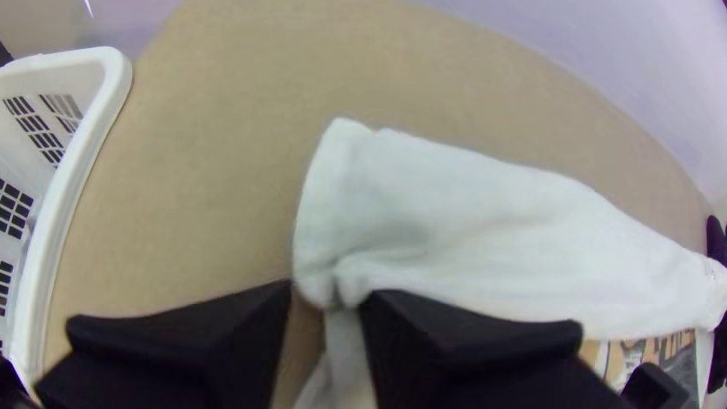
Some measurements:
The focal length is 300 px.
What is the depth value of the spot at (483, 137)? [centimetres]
Depth: 18.2 centimetres.

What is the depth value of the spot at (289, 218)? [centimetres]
Depth: 13.8 centimetres.

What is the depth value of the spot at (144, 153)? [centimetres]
Depth: 13.4 centimetres.

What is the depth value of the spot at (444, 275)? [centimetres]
Depth: 12.3 centimetres.

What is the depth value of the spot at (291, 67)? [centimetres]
Depth: 17.3 centimetres.

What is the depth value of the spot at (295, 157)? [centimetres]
Depth: 15.0 centimetres.

